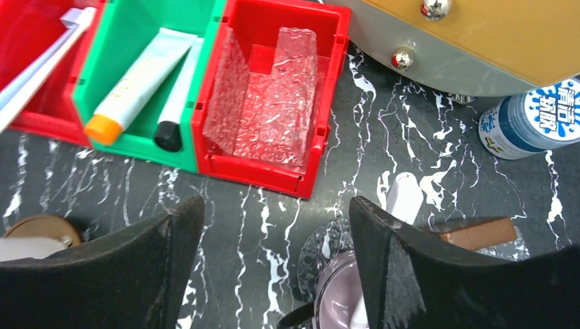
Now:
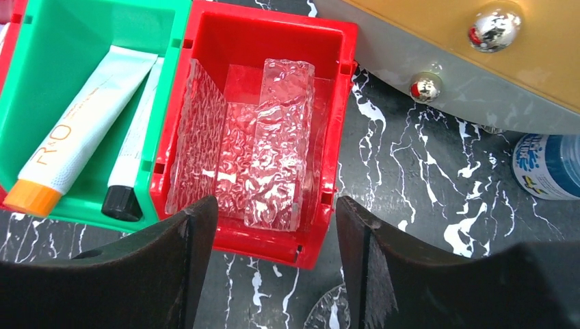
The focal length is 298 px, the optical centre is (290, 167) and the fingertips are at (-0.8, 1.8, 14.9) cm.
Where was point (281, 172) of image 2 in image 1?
[288, 104]
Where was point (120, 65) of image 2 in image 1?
[168, 41]
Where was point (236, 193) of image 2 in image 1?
[252, 141]
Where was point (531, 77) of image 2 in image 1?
[467, 41]
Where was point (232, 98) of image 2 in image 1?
[254, 69]
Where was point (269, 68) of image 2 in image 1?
[283, 33]
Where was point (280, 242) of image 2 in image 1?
[285, 172]
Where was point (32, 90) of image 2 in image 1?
[108, 51]
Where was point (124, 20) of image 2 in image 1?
[176, 6]
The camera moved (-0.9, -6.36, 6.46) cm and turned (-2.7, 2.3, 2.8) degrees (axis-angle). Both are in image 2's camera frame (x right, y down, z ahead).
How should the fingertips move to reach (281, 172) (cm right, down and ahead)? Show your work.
In image 1: (288, 104)
Lens distortion: small
Without the rotation = (288, 104) rotated by (2.7, -2.3, -2.8) degrees = (272, 90)
Disparity in y = 90 - 172 = -82 px
Pixels from centre = 90 - 167 = -77 px
Depth = (focal length · move down - pixels from centre · move ahead) / disparity = (298 · (-6.36) - (-77) · 6.46) / (-82) = (-1895.28 - (-497.42)) / (-82) = -1397.86 / (-82) = 17.0 cm
Right of the camera = (x - centre x) · depth / focal length = (281 - 290) · 17.0 / 298 = -0.5 cm
Down from the camera = (y - centre y) · depth / focal length = (172 - 167) · 17.0 / 298 = 0.3 cm
Offset = (right, down, depth) - fingertips = (-0.5, 0.3, 17.0) - (-0.8, 1.8, 14.9) = (0.3, -1.5, 2.1) cm
Would the fingertips close on that exact spot? no
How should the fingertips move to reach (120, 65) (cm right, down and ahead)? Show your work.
In image 1: (168, 41)
Lens distortion: small
Without the rotation = (168, 41) rotated by (2.7, -2.3, -2.8) degrees = (144, 28)
Disparity in y = 28 - 65 = -37 px
Pixels from centre = 28 - 167 = -139 px
Depth = (focal length · move down - pixels from centre · move ahead) / disparity = (298 · (-6.36) - (-139) · 6.46) / (-37) = (-1895.28 - (-897.94)) / (-37) = -997.34 / (-37) = 27.0 cm
Right of the camera ≈ -15.7 cm
Down from the camera ≈ -9.4 cm
Offset = (right, down, depth) - fingertips = (-15.7, -9.4, 27.0) - (-0.8, 1.8, 14.9) = (-14.9, -11.2, 12.1) cm
Would the fingertips close on that exact spot? no
